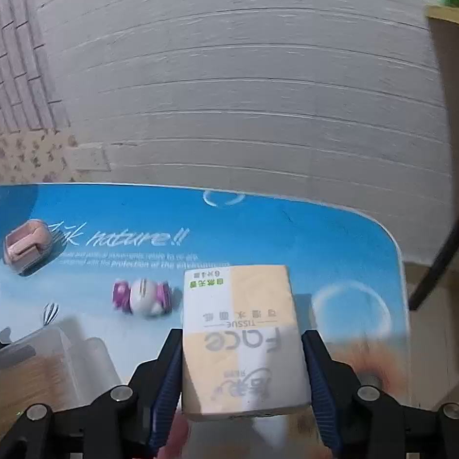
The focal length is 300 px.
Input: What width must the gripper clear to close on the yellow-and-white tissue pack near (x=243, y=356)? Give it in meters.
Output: Roughly 0.045 m.
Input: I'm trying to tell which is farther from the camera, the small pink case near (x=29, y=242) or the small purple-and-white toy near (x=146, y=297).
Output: Probably the small pink case.
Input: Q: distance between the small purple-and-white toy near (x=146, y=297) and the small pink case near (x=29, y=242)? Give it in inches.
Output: It's about 4.7 in.
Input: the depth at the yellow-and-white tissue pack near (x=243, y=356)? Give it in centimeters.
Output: The yellow-and-white tissue pack near (x=243, y=356) sits about 10.4 cm away.
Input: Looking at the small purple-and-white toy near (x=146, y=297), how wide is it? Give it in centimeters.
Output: Probably around 2.1 cm.
